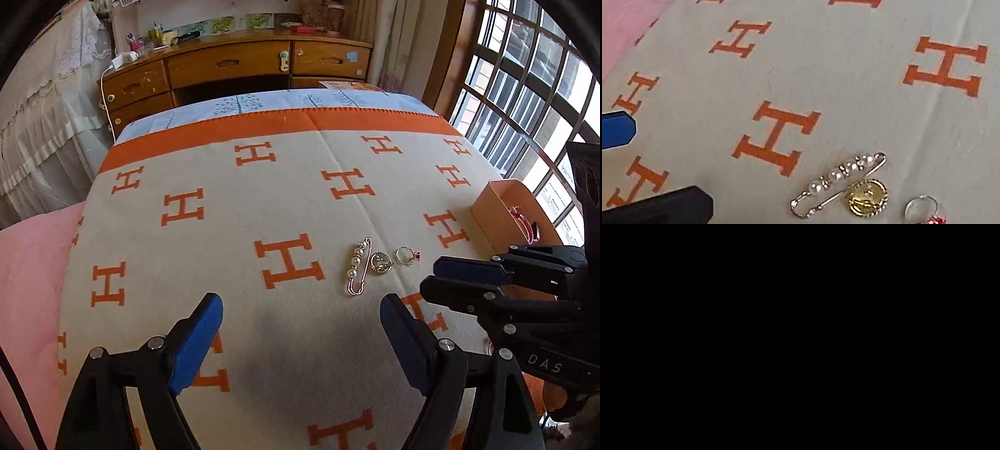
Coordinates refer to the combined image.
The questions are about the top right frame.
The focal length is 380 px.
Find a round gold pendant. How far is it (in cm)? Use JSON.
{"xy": [868, 198], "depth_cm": 18.1}
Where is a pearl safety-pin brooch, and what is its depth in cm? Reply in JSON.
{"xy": [839, 185], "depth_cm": 19.1}
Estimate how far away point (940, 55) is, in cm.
22.7
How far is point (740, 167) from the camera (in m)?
0.21
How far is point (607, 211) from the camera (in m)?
0.10
